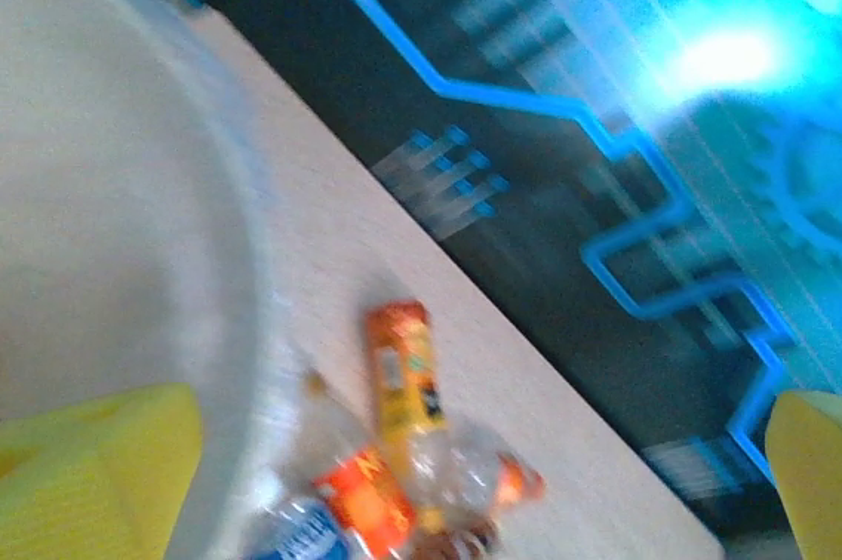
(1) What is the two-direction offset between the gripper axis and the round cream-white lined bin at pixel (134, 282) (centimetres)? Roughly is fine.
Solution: It's 13 centimetres to the left and 5 centimetres down.
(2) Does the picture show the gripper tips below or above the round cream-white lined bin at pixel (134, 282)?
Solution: The gripper tips appear below the round cream-white lined bin at pixel (134, 282) in the picture.
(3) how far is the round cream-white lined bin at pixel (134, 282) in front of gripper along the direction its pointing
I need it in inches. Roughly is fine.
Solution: 4 inches more.
